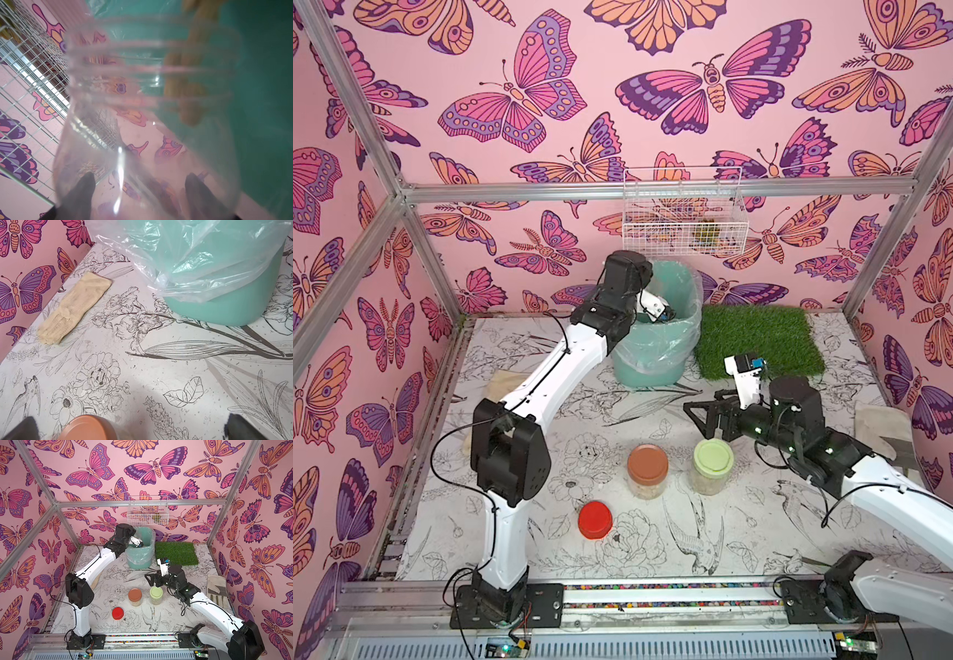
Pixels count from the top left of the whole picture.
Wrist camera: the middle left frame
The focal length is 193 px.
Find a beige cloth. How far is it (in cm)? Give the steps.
Position in the image: (73, 308)
Edge pixels: (42, 343), (100, 276)
Size in pixels = sqrt((100 - 42)^2 + (343 - 276)^2) = 89 px
Actual size: about 24.7 cm
Depth = focal length * actual size / size in pixels = 193 * 24.7 / 89 = 53.6 cm
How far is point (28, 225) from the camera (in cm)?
64.2
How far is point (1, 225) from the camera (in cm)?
58.7
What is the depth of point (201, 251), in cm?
19.4
